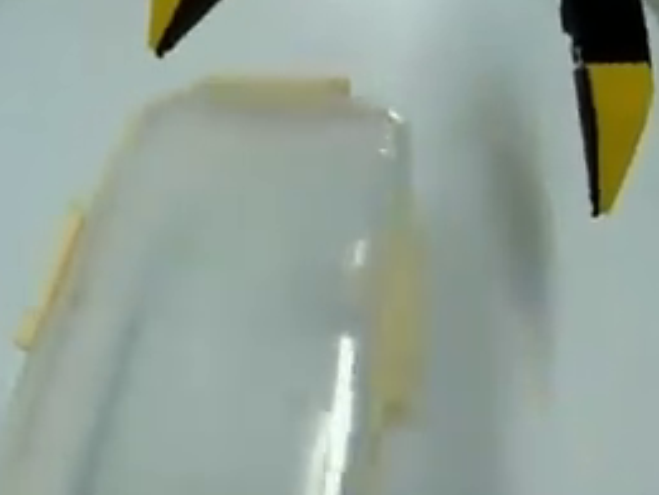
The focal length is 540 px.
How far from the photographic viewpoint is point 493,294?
0.23 metres

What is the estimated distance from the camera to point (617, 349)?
8.56 inches

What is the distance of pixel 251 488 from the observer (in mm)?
183

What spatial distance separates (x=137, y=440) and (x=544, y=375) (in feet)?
0.56

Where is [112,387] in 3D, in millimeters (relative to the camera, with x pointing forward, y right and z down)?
(206, -90, 58)

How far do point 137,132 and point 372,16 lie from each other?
0.611 ft

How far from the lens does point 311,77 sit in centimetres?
31.7

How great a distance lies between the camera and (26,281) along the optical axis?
0.778ft

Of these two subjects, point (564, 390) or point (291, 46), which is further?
point (291, 46)

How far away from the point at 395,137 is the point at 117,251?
0.509 feet

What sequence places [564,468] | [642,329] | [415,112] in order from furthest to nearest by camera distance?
1. [415,112]
2. [642,329]
3. [564,468]

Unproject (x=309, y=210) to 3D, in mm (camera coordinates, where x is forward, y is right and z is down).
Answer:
(257, -9, -17)

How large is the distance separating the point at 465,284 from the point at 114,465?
169 mm

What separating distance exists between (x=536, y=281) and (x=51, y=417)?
225 mm

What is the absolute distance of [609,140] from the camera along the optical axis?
0.14m

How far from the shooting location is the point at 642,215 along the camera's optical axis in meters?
0.26

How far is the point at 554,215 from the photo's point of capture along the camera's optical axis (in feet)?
0.85

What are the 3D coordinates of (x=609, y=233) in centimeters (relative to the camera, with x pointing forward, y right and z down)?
(25.3, 14.7, -1.1)

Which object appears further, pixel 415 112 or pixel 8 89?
pixel 8 89

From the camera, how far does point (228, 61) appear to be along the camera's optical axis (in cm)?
33.0

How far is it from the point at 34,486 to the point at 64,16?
0.38 m

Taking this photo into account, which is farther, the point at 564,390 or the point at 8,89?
the point at 8,89

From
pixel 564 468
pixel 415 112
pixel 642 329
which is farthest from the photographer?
pixel 415 112
